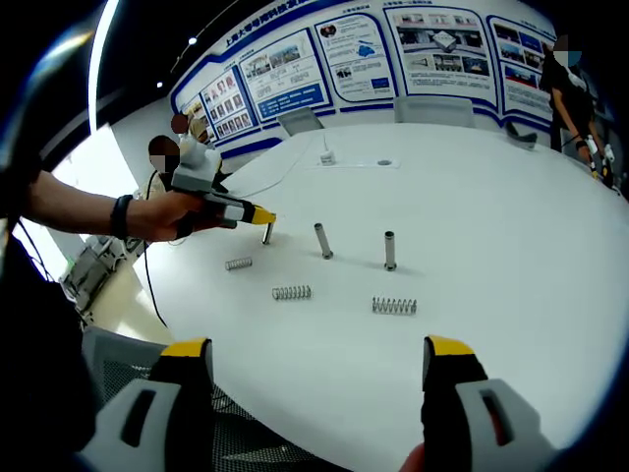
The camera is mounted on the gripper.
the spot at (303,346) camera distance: 8 inches
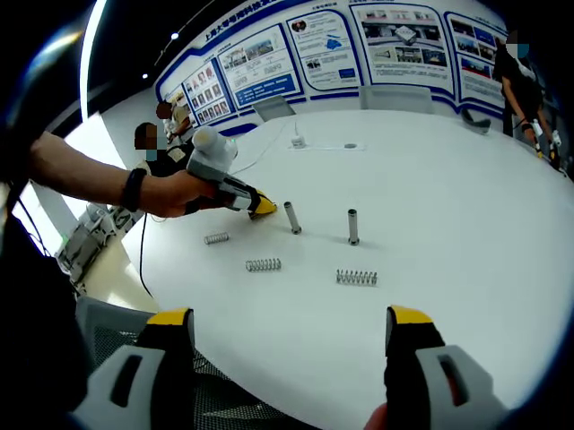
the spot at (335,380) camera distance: 5 inches
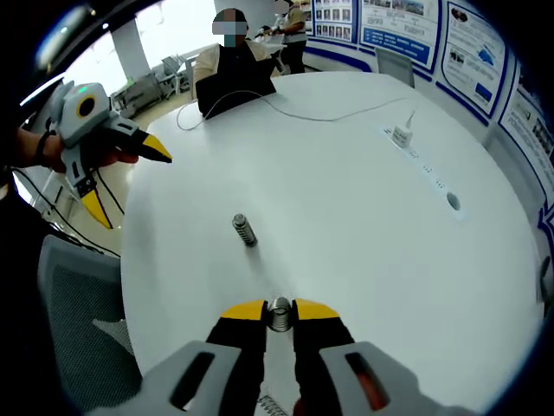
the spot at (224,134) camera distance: 14 inches
